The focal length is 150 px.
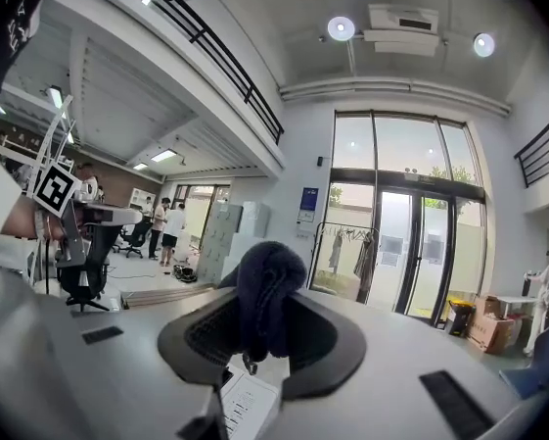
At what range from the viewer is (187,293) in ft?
6.793

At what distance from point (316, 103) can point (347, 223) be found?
2.944 m

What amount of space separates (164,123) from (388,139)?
14.080 ft

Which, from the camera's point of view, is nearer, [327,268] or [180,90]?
[180,90]

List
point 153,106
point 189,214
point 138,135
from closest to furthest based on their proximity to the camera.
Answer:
point 153,106
point 138,135
point 189,214

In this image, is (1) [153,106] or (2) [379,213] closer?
(1) [153,106]

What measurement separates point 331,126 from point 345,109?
31.62 inches

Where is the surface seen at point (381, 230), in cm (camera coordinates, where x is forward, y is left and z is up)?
(230.0, -185.9, -19.3)

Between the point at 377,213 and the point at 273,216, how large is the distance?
192.6 cm

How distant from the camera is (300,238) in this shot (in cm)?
263.4

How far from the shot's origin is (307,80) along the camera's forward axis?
2.897 meters

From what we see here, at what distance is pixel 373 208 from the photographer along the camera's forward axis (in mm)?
2389

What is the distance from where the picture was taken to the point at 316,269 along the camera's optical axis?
2599mm

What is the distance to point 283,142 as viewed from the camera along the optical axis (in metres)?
3.168

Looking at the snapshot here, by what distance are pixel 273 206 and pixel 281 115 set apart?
2.374 meters

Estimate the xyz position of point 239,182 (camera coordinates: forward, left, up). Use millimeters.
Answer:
(3478, 852, 907)

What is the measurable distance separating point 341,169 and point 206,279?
139.61 inches

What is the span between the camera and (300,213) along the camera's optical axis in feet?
8.891

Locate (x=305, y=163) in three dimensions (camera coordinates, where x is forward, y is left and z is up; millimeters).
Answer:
(2855, -638, 1139)

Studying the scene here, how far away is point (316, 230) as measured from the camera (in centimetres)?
254.4

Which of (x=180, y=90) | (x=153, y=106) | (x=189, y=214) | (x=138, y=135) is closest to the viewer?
(x=180, y=90)

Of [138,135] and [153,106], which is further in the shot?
[138,135]

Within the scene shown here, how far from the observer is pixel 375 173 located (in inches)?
95.66
